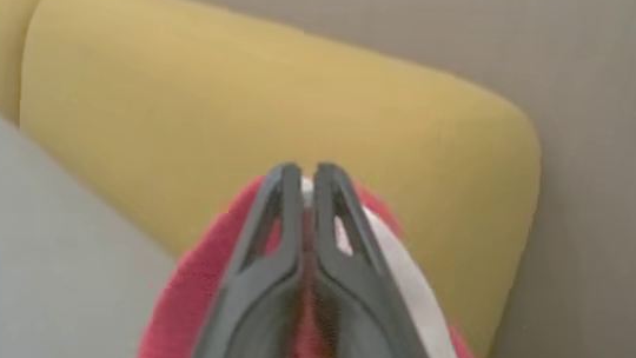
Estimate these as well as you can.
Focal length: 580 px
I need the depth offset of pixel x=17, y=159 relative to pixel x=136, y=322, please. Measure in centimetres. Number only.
38
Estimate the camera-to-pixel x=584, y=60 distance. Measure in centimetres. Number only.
79
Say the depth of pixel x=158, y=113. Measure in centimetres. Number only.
94
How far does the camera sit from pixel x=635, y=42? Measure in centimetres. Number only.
74
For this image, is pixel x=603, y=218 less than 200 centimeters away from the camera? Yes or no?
Yes.
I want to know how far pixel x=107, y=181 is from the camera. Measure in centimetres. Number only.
106
